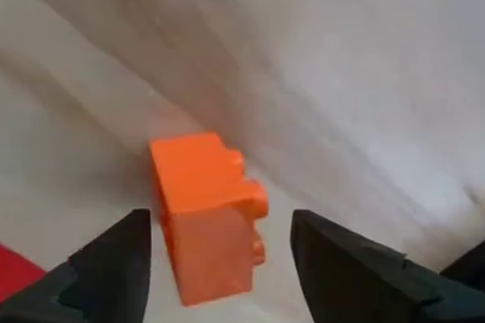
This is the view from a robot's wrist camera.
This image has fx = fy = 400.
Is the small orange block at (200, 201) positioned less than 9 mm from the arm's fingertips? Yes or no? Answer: no
